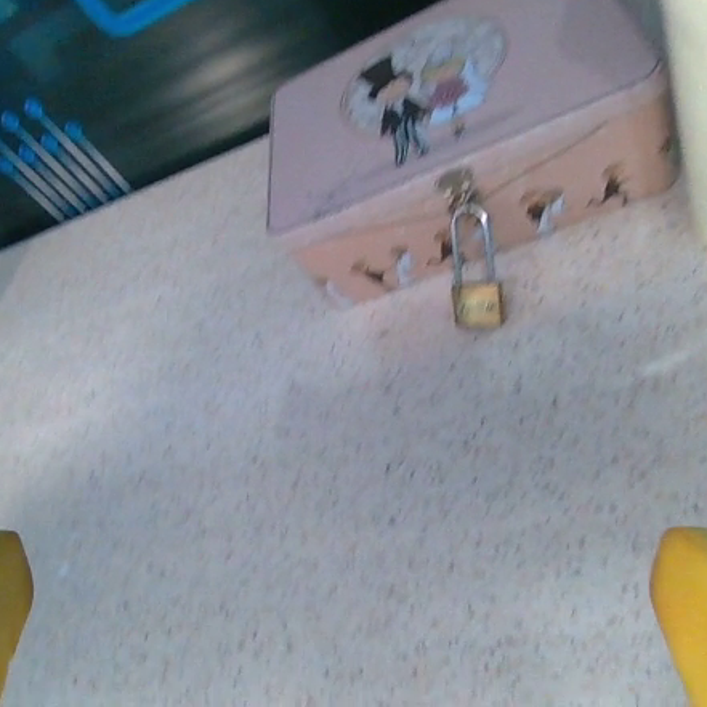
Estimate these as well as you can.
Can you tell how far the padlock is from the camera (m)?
Approx. 0.379 m
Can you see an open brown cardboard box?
Nope
